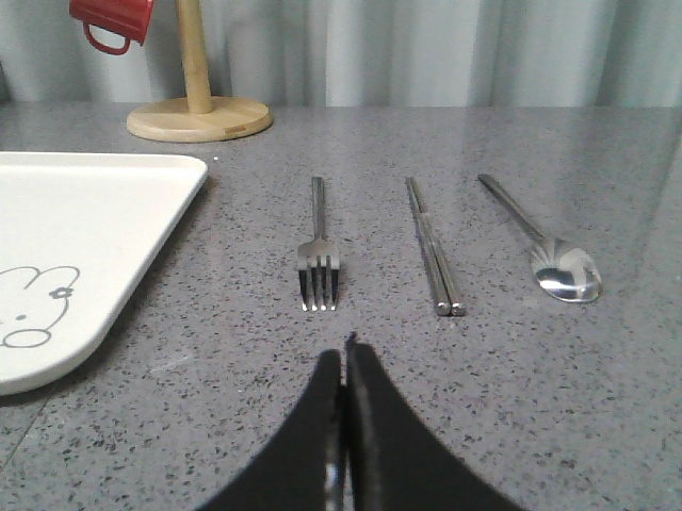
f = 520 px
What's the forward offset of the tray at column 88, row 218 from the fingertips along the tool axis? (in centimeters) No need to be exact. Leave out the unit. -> 24
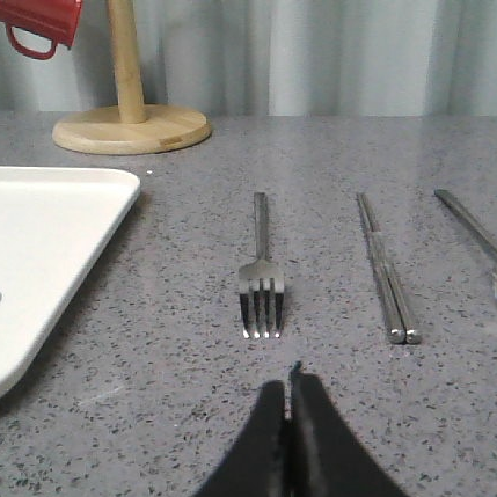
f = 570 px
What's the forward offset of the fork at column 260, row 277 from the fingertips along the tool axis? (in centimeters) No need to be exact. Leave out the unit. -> 17
